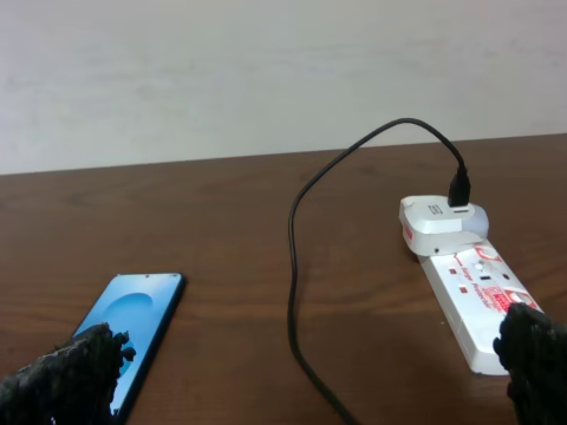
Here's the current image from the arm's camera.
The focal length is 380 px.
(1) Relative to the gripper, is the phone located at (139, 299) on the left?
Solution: yep
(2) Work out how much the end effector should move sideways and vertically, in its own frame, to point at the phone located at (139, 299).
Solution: 14.1cm left, then 14.4cm down
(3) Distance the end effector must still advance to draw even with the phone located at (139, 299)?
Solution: approximately 20.7cm
